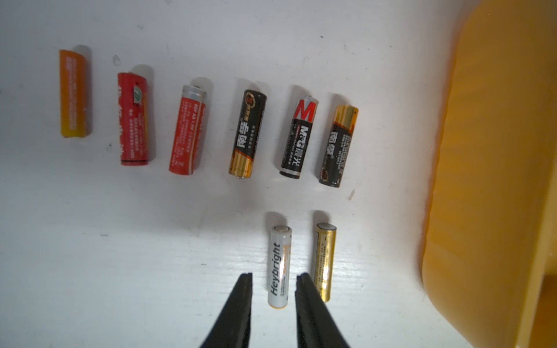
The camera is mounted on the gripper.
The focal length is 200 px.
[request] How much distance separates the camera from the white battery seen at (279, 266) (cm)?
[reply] 12.5 centimetres
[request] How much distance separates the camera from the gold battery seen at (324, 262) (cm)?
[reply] 12.9 centimetres
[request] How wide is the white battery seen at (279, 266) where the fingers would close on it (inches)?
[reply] 0.6 inches
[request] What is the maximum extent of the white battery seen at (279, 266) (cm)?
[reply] 5.2 centimetres
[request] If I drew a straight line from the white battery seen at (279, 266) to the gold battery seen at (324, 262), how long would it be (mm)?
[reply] 30 millimetres
